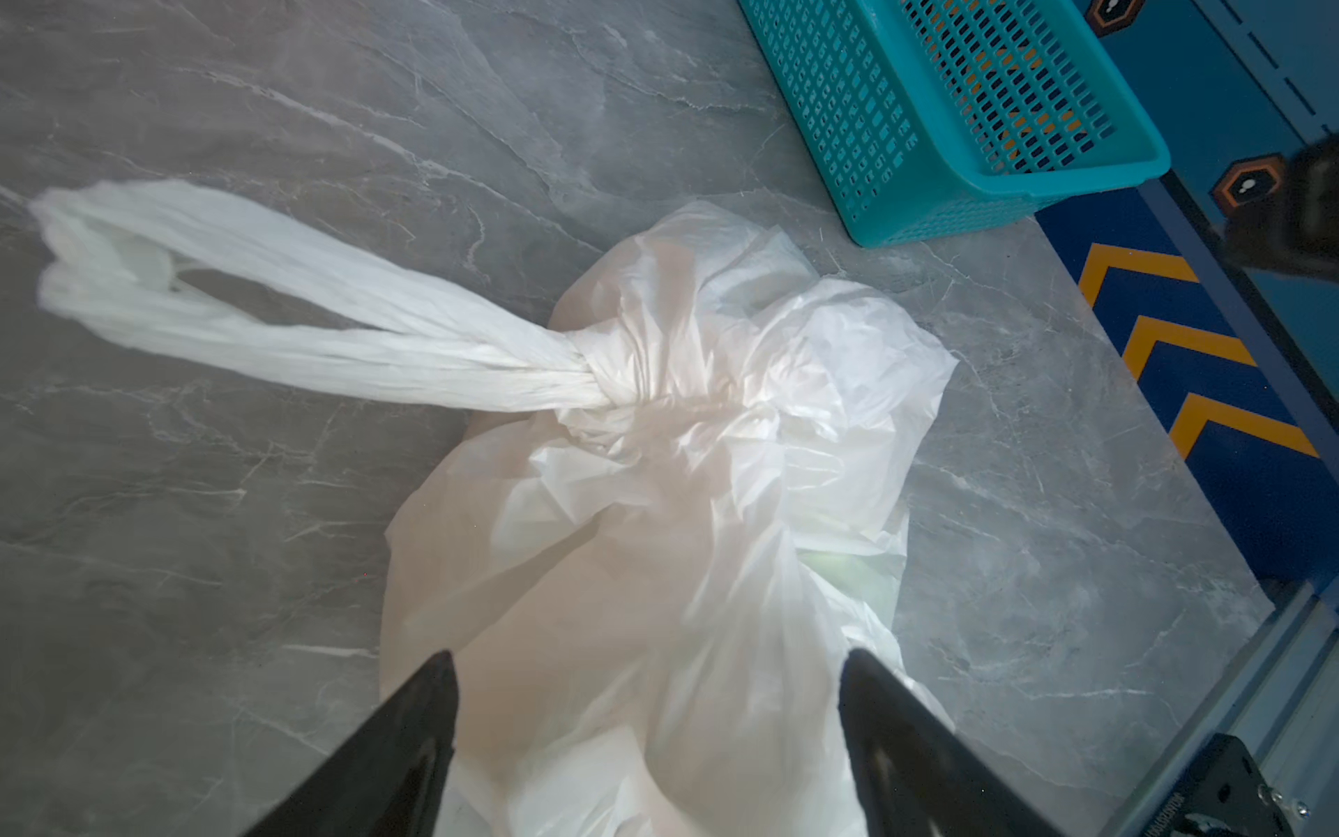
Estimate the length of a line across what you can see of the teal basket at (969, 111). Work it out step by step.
Physical span ≈ 27.0 cm
Edges: (798, 123), (1151, 123)
Apparent span = 1151 − 798 = 353 px
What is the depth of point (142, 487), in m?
0.20
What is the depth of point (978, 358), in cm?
38.4
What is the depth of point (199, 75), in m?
0.26
